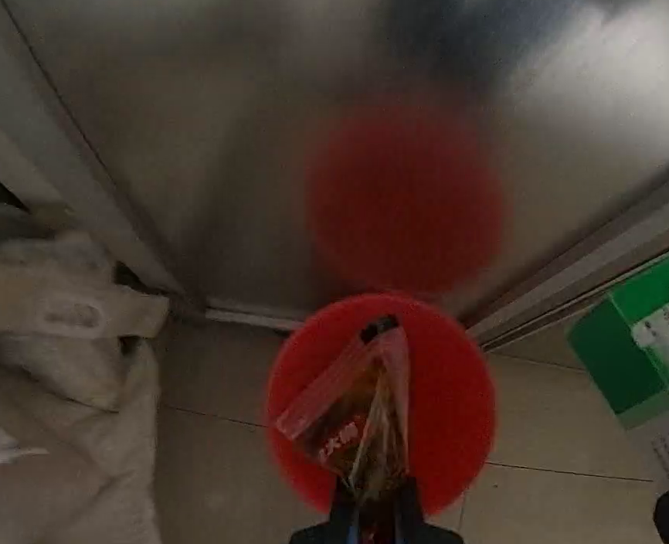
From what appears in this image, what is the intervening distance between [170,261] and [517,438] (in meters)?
0.504

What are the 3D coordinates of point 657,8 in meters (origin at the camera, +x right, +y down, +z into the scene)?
(0.102, -0.096, 0.114)

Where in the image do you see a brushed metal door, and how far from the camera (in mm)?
(367, 40), 165 mm

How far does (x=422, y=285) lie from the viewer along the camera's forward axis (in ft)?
1.372

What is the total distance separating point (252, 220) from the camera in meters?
0.336

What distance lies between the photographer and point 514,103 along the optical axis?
0.186 metres

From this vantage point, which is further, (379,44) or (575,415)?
(575,415)

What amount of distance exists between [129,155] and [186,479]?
45.4 cm

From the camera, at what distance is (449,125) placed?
210 mm

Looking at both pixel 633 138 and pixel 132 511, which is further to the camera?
pixel 132 511

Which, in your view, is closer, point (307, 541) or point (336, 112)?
point (307, 541)

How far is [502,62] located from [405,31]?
1.57 inches

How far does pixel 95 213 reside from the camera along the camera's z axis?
0.995ft

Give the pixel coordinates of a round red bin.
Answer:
[444, 426]

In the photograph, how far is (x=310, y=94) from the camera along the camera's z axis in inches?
7.88

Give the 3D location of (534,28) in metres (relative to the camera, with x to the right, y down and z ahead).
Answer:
(0.068, -0.091, 0.144)

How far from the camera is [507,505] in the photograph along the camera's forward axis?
1.837 feet

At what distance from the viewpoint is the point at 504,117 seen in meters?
0.196

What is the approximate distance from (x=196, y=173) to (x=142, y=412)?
299 mm
